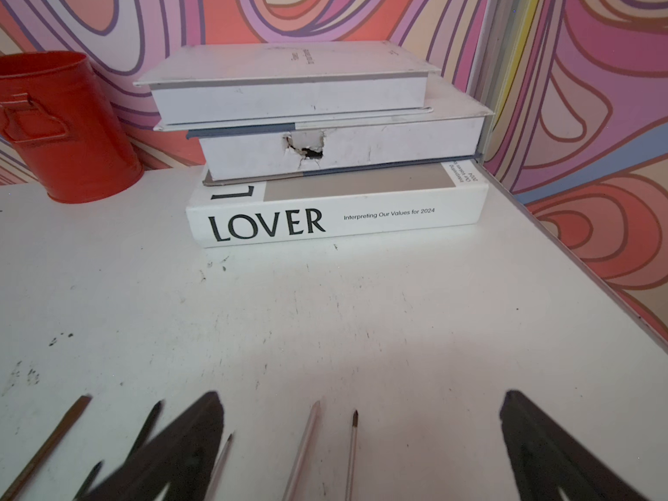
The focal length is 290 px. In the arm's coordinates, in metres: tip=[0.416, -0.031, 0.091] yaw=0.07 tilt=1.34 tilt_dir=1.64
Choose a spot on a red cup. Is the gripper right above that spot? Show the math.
Red cup: at (53, 125)
Going straight down, the gripper lands at: (365, 478)
Error right in the picture ≈ -0.301 m
Error up in the picture ≈ 0.231 m
Picture right, in the arm's axes = (cos(yaw), sin(yaw)) = (cos(0.07), sin(0.07)) = (0.998, 0.070)
Picture up, in the arm's axes = (-sin(yaw), cos(yaw)) = (-0.070, 0.998)
Move = error right · picture right + error up · picture up = -0.301 · (0.998, 0.070) + 0.231 · (-0.070, 0.998) = (-0.317, 0.209) m
Goal = tip + move = (0.416, -0.031) + (-0.317, 0.209) = (0.099, 0.178) m
Length of the move = √((-0.317)² + 0.209²) = 0.380 m
Lined up (within 0.02 m)? 0.380 ≥ 0.02, so no
